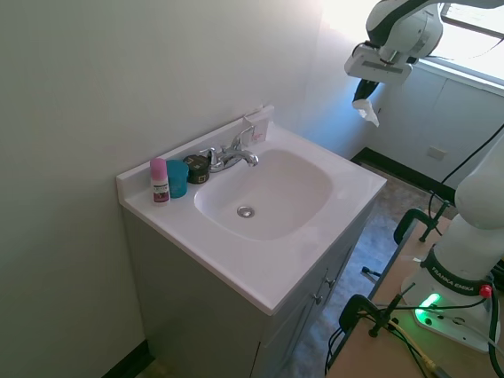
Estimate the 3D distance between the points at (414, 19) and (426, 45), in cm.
6.8
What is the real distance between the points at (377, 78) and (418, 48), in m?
0.190
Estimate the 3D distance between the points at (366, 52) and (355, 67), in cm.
4.6
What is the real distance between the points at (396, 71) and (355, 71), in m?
0.130
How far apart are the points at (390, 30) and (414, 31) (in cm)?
5.8
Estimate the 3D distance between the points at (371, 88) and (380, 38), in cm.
24.4
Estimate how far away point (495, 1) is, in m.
0.623
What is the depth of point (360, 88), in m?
1.050
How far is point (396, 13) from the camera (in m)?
0.746
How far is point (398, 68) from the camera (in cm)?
100.0
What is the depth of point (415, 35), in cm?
80.1
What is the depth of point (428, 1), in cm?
68.6
